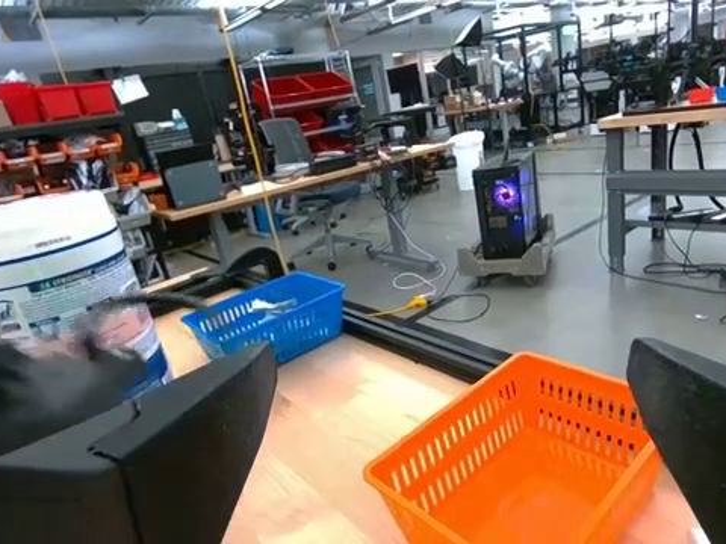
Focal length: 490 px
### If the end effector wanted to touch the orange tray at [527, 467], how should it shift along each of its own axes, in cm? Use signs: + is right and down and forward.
(7.0, 17.6, 16.0)

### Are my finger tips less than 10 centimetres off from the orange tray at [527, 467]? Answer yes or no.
No

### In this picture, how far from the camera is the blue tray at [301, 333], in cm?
52.0

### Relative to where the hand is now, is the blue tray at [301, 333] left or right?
left

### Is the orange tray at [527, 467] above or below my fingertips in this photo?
Below

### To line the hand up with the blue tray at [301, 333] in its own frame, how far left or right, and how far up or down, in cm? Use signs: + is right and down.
(-12.0, 18.5)

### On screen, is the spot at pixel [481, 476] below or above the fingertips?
Below

